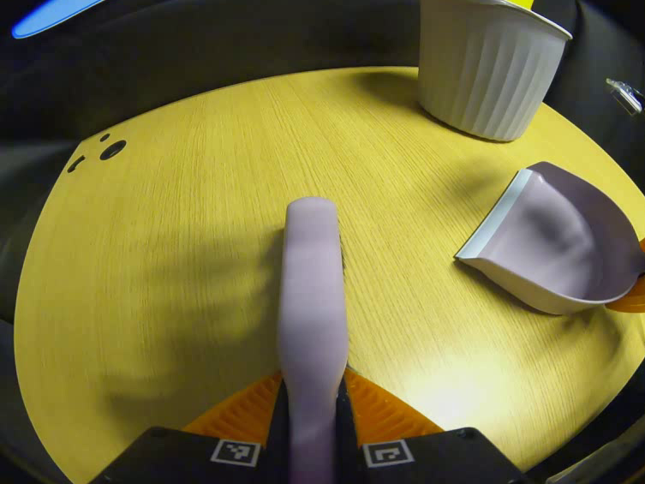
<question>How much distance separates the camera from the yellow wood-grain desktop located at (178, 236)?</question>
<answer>Around 24.6 cm.</answer>
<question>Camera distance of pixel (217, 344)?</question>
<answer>Around 18.6 cm.</answer>
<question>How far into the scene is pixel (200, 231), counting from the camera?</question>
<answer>Around 24.8 cm.</answer>
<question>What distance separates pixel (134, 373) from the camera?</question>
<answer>Around 16.6 cm.</answer>
